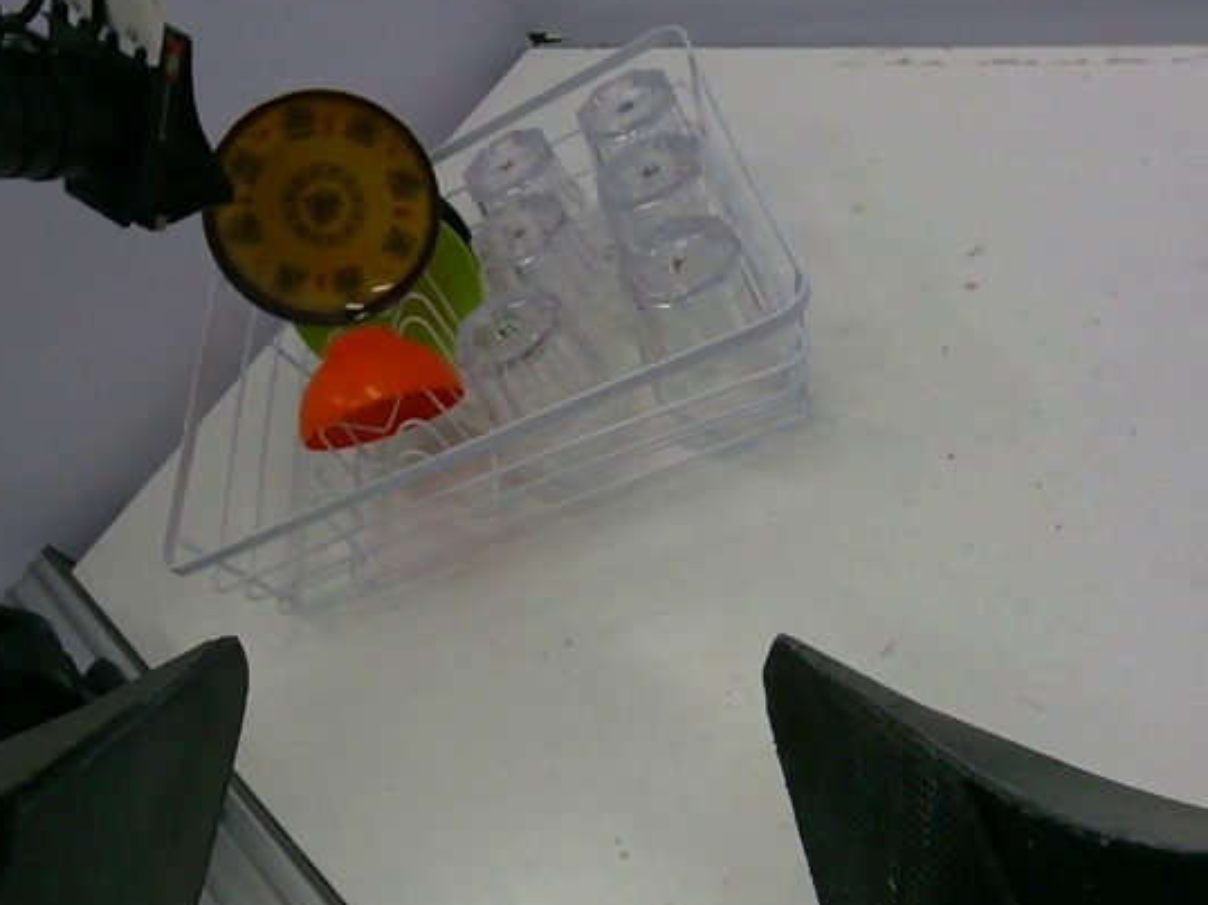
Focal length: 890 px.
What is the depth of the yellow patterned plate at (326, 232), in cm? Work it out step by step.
Actual size ≈ 13.7 cm
Edges: (300, 322), (347, 96)
Size in the image = √((347 - 300)² + (322 - 96)²) = 231 px
Depth = focal length · actual size / size in the image = 890 · 13.7 / 231 = 52.8 cm
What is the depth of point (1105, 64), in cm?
54.2
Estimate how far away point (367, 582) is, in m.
0.602
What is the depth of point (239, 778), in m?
0.568
